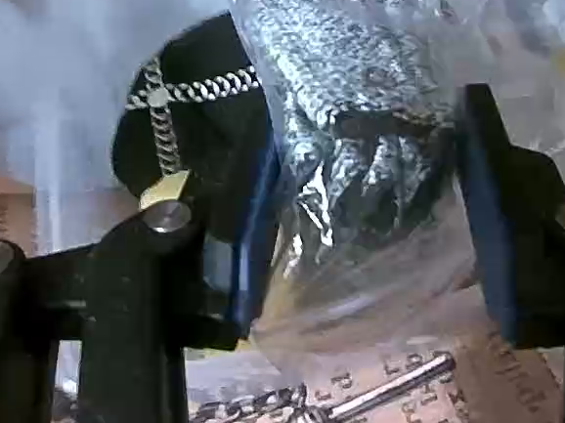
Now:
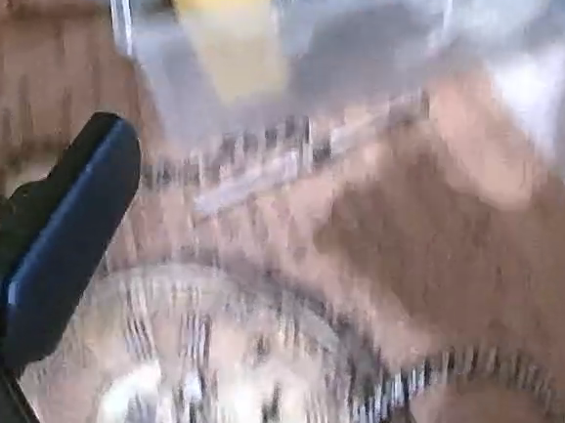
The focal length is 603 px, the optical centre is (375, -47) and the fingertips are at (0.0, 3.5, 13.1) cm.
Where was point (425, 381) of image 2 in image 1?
out of view
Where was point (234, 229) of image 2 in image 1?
out of view
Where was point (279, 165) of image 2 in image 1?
out of view
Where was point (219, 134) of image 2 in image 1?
[196, 397]
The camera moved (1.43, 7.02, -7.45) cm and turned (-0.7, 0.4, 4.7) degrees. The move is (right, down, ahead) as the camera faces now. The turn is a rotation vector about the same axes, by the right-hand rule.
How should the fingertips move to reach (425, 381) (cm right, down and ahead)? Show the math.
Match in image 1: out of view, so can't triangulate
Depth ≈ 15.0 cm
Right of the camera ≈ 1.5 cm
Down from the camera ≈ 13.1 cm
From the fingertips = (right, down, depth) - fingertips = (1.5, 13.1, 15.0) - (0.0, 3.5, 13.1) = (1.5, 9.6, 1.9) cm
Between the fingers? no
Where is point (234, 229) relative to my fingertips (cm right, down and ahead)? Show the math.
Match in image 1: out of view, so can't triangulate
Depth ≈ 19.5 cm
Right of the camera ≈ -5.0 cm
Down from the camera ≈ 9.8 cm
From the fingertips = (right, down, depth) - fingertips = (-5.0, 9.8, 19.5) - (0.0, 3.5, 13.1) = (-5.0, 6.3, 6.4) cm
Between the fingers? no
